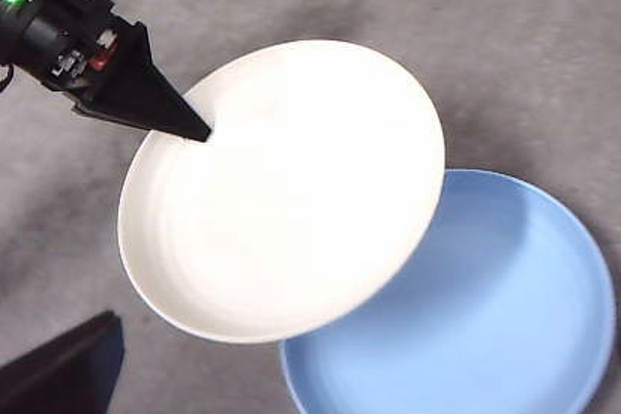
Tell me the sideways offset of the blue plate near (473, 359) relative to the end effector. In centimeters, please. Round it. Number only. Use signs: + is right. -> 6
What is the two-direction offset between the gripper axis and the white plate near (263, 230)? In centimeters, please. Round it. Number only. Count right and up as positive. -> (-6, -11)
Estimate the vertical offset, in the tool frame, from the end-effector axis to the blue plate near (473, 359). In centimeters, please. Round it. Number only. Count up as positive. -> -18
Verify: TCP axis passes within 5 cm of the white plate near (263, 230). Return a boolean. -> False
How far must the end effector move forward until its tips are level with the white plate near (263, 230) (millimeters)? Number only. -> 254
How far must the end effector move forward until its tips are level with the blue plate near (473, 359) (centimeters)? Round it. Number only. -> 23
